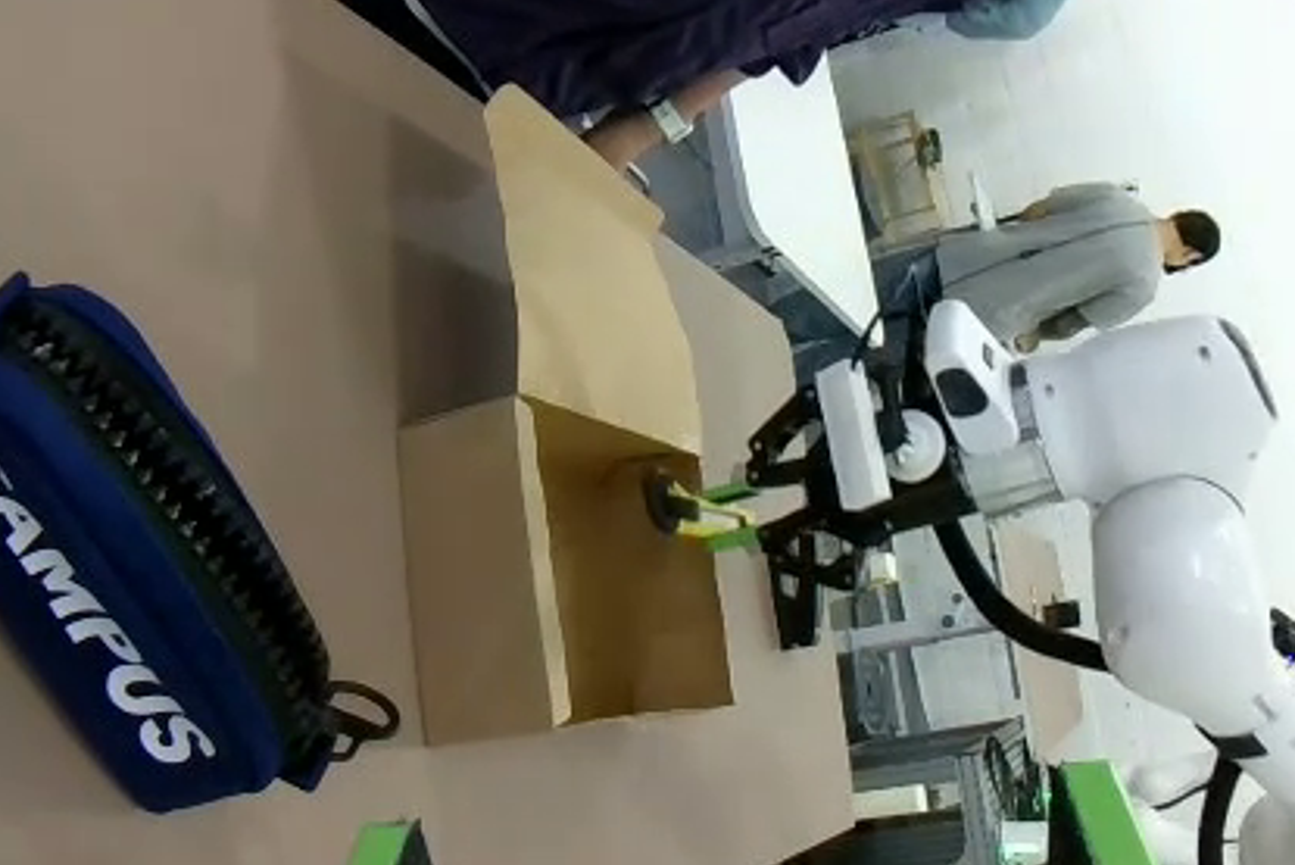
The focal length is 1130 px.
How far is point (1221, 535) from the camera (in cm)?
57.1
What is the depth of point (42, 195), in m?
0.415
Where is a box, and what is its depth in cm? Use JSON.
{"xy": [538, 523], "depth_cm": 59.3}
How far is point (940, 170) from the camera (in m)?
4.604
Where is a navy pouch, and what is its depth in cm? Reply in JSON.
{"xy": [57, 463], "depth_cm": 31.5}
